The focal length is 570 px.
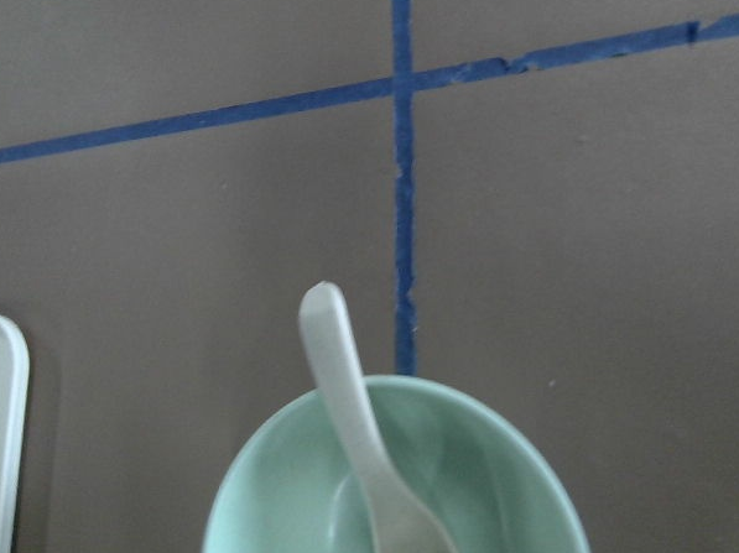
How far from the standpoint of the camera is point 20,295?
1.114 feet

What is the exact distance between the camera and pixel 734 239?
0.224 meters

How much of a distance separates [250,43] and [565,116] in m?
0.174

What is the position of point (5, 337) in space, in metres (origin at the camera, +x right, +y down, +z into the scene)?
(-0.207, 0.035, 0.329)

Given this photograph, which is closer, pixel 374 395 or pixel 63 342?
pixel 374 395

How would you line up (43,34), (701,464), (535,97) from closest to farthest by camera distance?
(701,464), (535,97), (43,34)

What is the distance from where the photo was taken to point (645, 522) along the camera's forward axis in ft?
0.718

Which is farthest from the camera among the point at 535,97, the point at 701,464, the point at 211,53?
the point at 211,53

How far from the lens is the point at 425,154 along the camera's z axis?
0.893ft

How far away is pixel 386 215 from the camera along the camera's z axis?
10.76 inches

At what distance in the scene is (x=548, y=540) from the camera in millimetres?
216

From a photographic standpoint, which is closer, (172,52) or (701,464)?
(701,464)

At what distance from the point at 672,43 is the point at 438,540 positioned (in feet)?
0.763

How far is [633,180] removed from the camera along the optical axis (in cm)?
24.0

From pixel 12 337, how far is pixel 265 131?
0.183 metres

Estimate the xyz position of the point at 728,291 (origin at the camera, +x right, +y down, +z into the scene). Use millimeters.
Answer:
(141, 6, 222)

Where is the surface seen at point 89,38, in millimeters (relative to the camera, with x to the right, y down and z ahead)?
(-173, -147, 356)

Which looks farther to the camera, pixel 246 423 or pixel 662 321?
pixel 246 423

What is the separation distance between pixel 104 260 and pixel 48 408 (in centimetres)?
8.7

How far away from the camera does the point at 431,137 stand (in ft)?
0.894

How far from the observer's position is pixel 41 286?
0.336 meters

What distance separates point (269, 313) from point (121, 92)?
16.9cm

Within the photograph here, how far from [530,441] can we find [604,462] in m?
0.029
